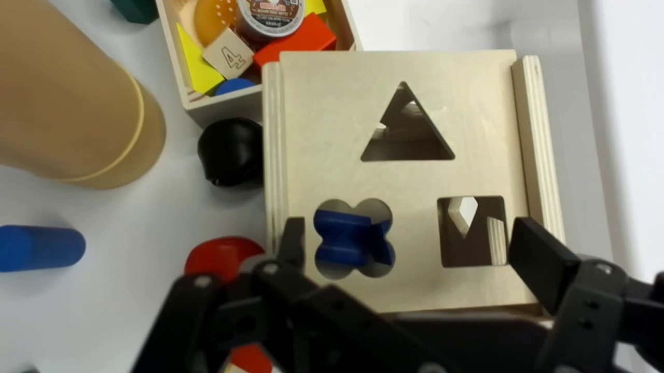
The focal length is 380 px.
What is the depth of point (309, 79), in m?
0.185
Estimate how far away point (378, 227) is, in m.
0.180
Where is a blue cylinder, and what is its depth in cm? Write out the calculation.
Location: (41, 247)
Opposite edges: (43, 226), (43, 269)
Size in pixels = 269 - 226 = 43 px
Real size ≈ 2.8 cm
Distance = focal length × real size / size in pixels = 380 × 2.8 / 43 = 24.7 cm
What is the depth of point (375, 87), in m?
0.188
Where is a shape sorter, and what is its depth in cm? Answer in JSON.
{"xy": [327, 130], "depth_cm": 18.2}
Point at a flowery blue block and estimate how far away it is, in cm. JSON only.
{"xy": [342, 238], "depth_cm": 18.1}
